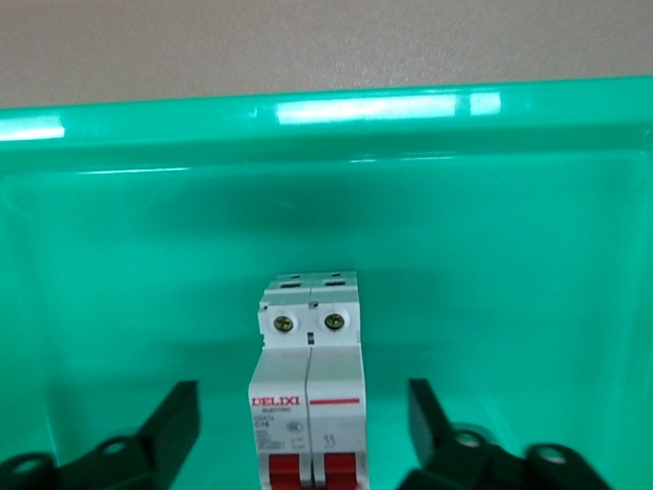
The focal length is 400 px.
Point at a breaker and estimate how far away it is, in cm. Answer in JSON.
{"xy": [307, 387], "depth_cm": 12.0}
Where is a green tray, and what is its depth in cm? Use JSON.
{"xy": [486, 208], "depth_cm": 16.7}
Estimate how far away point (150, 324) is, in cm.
18.7
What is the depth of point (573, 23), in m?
0.15
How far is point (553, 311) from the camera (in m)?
0.18
